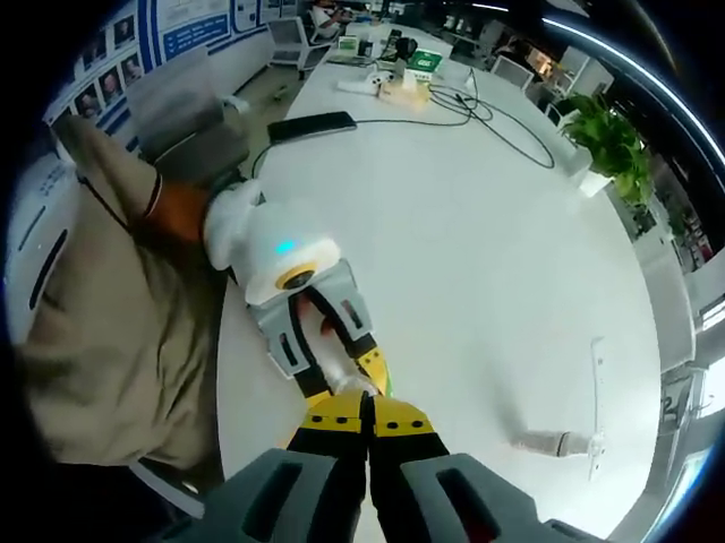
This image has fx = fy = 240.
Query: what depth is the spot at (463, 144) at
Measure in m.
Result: 0.44 m
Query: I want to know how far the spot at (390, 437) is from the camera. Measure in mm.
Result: 68 mm
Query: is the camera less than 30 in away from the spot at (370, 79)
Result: Yes
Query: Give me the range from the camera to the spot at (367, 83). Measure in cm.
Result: 44 cm
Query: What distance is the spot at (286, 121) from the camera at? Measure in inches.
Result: 14 in
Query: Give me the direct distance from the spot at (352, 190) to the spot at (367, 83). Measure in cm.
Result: 38 cm
